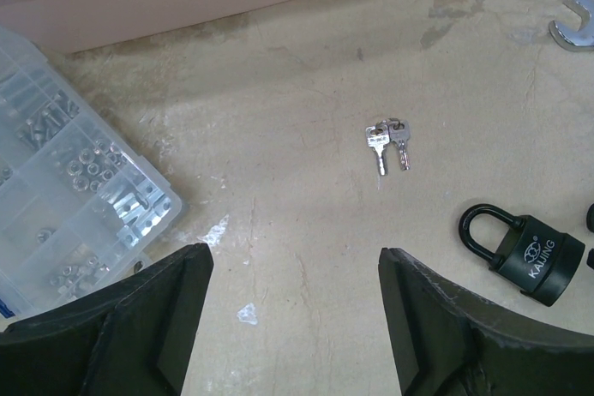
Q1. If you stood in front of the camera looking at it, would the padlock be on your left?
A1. Yes

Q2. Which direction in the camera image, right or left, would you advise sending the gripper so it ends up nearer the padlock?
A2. Right

